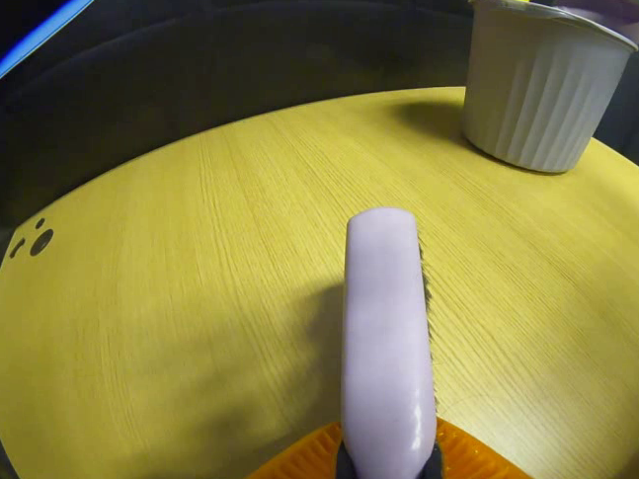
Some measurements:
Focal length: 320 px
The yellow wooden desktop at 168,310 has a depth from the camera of 20 cm.
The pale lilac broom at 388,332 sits 11 cm from the camera.
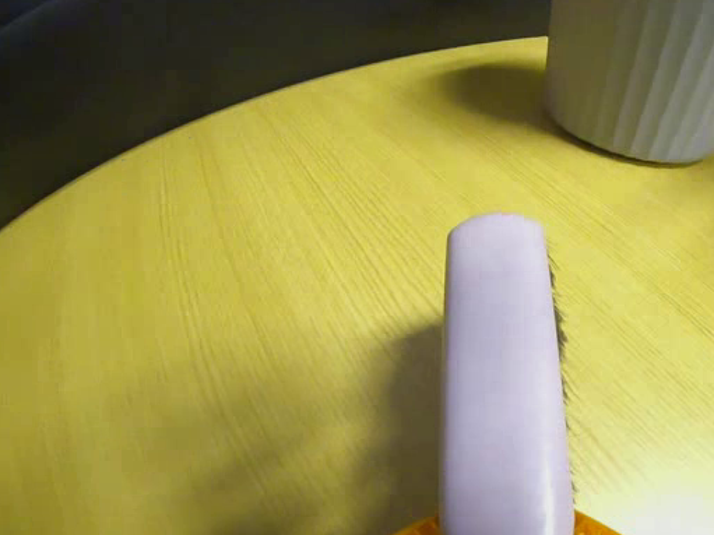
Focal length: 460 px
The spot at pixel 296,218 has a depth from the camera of 26 cm.
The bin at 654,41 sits 19 cm from the camera.
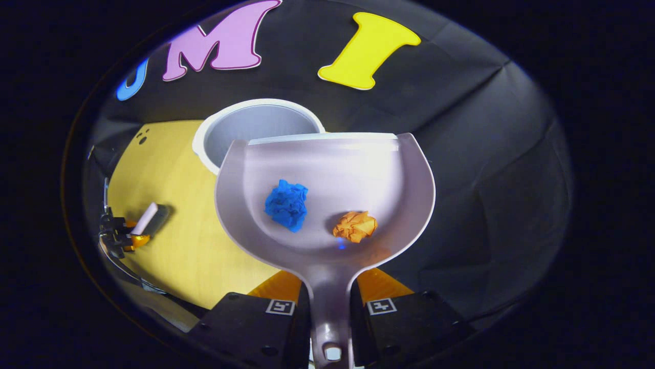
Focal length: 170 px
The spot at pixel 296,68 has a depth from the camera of 29 cm.
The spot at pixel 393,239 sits 14 cm from the camera.
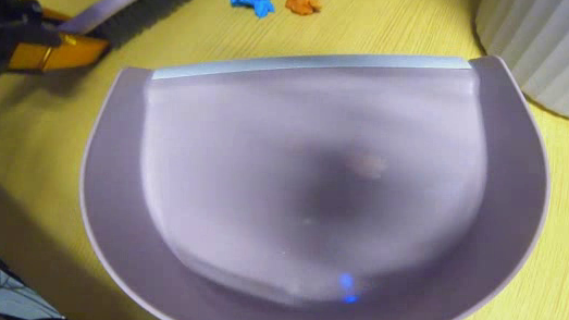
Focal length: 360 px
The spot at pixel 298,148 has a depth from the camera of 17 cm.
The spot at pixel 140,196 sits 17 cm from the camera.
